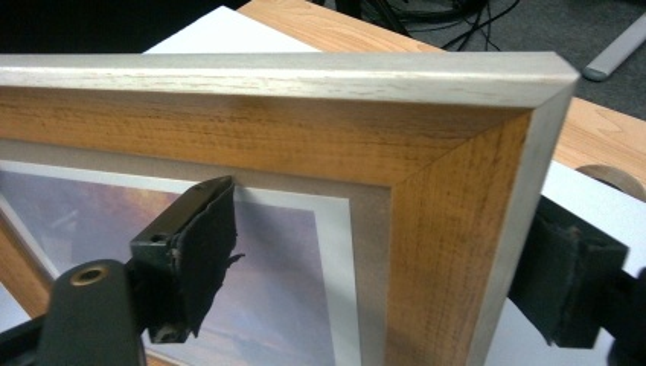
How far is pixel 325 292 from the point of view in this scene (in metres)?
0.10

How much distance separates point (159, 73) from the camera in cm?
7.2

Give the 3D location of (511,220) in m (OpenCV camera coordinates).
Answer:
(0.036, 0.007, 0.064)

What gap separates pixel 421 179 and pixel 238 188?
47 millimetres

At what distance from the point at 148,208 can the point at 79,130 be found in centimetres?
3.0

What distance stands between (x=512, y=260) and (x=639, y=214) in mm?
226

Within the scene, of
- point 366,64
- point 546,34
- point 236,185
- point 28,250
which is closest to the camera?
point 366,64

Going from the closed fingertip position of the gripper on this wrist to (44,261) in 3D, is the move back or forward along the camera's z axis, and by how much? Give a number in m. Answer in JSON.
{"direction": "forward", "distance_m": 0.064}

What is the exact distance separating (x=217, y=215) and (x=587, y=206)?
0.843 feet

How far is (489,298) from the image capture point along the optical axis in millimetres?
75

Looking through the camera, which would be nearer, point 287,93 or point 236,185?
point 287,93

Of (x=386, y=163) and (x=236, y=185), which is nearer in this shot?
(x=386, y=163)

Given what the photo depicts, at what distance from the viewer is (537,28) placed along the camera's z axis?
130.0 cm

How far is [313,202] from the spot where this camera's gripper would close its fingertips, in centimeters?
3.1

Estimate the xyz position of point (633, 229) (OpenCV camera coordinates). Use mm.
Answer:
(202, 30, 214)

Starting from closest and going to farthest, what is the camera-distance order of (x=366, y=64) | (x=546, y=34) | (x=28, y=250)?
(x=366, y=64) < (x=28, y=250) < (x=546, y=34)

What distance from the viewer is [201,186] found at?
83 millimetres

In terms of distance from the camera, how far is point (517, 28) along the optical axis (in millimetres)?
1325

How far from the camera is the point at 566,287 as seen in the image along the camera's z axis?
63 millimetres

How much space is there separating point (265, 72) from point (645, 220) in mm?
273

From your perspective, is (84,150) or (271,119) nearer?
(271,119)

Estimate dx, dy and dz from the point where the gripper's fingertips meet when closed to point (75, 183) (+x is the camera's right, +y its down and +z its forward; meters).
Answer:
(-0.098, -0.006, 0.007)

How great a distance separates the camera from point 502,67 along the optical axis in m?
0.05

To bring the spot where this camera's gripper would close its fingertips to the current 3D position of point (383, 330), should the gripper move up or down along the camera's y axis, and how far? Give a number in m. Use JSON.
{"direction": "down", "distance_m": 0.037}

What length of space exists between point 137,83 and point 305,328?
0.10 m

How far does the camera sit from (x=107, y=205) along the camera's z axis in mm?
119

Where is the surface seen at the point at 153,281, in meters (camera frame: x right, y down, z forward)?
(-0.033, 0.019, 0.065)
